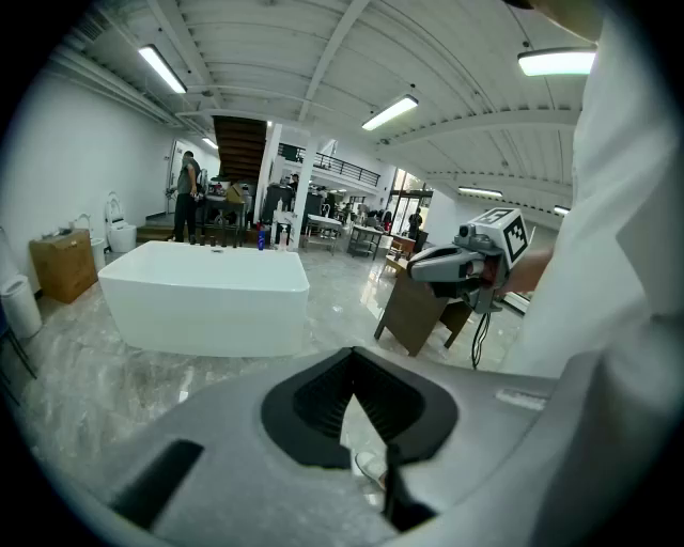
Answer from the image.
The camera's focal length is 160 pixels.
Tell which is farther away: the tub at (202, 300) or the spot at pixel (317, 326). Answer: The spot at pixel (317, 326)
